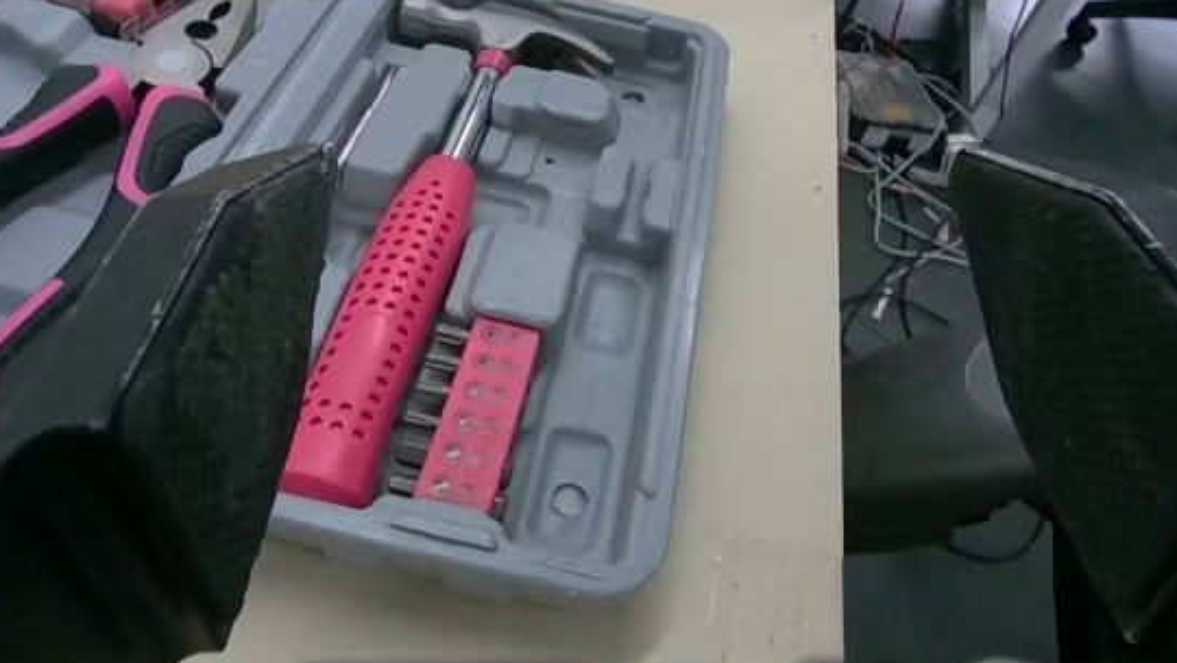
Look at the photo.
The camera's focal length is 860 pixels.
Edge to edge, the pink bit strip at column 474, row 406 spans 1.7 centimetres.
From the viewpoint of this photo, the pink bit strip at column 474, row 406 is 18.8 centimetres away.
